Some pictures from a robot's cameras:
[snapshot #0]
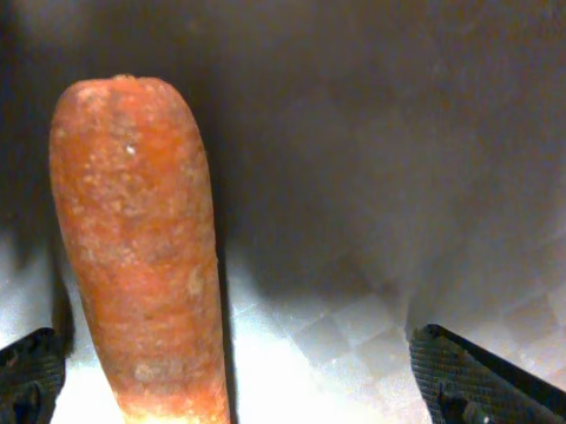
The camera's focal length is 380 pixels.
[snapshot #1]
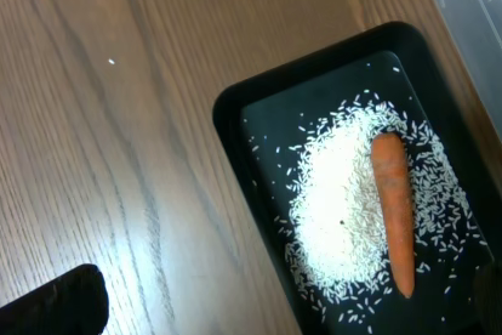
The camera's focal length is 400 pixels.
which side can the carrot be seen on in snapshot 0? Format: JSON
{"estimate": "left"}
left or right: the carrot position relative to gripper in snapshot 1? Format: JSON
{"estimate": "right"}
